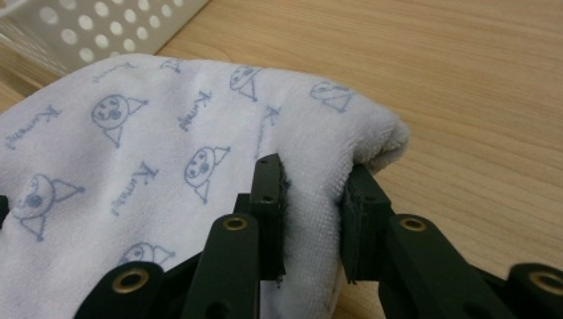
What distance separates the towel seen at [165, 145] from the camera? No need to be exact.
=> Approx. 5 inches
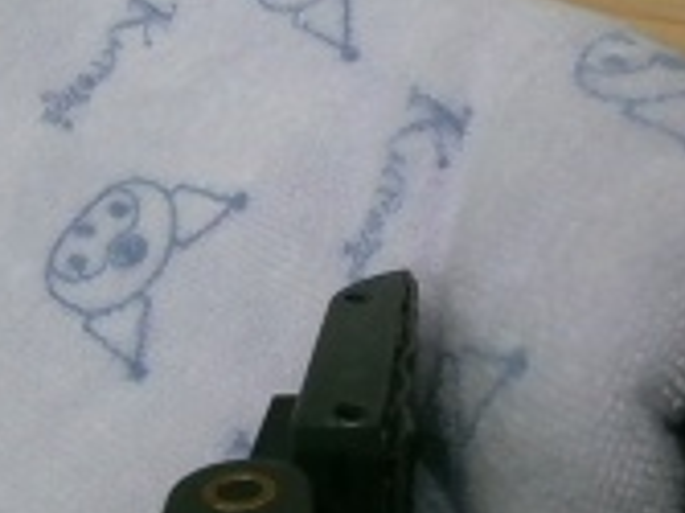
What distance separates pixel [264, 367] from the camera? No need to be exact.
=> Approx. 4 inches
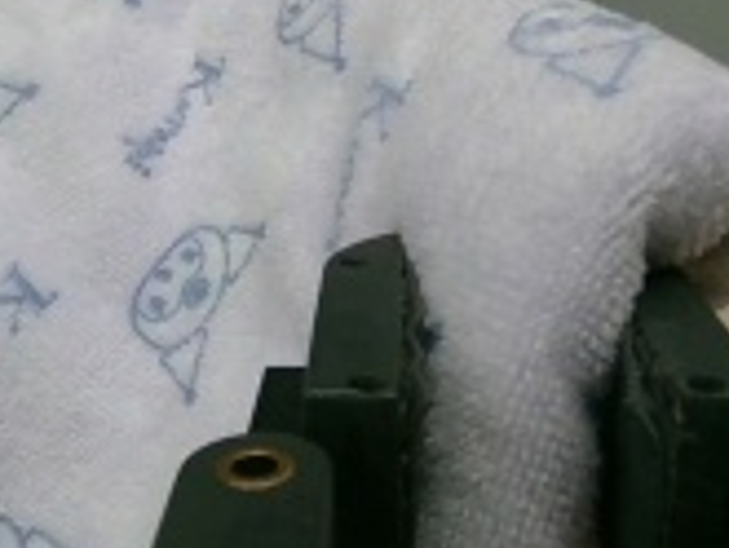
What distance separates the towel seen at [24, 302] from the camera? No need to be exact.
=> Approx. 5 inches
